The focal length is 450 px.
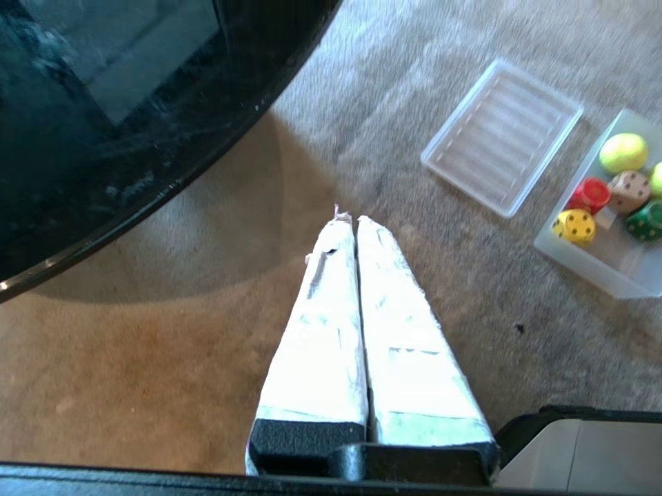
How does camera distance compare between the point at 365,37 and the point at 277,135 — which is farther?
the point at 365,37

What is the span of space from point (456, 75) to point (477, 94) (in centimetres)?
5.6

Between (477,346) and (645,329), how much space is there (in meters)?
0.271

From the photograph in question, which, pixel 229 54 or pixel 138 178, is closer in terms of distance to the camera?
pixel 138 178

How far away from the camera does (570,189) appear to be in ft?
2.615

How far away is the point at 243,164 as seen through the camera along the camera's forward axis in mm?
790

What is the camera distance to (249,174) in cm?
78.5

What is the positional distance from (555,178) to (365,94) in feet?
1.213

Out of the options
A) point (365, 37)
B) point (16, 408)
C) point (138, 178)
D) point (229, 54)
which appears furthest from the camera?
point (365, 37)

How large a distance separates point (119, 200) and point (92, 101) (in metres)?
0.084

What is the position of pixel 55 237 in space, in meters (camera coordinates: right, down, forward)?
(-0.173, -0.007, 0.272)

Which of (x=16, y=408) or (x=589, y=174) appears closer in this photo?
(x=16, y=408)

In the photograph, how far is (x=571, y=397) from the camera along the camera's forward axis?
0.691 meters

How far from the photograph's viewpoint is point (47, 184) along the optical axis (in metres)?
0.285

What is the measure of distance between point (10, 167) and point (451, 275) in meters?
0.619

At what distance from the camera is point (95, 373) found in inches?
26.41

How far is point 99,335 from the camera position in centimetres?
68.8

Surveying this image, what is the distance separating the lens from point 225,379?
0.677 meters

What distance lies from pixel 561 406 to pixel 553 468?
0.739 feet

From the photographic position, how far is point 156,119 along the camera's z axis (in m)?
0.302

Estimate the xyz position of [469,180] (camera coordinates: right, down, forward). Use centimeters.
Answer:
(23.9, -11.7, 79.4)

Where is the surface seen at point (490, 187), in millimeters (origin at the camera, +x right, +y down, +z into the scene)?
(274, -104, 791)

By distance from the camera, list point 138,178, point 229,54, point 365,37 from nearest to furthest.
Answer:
point 138,178 → point 229,54 → point 365,37
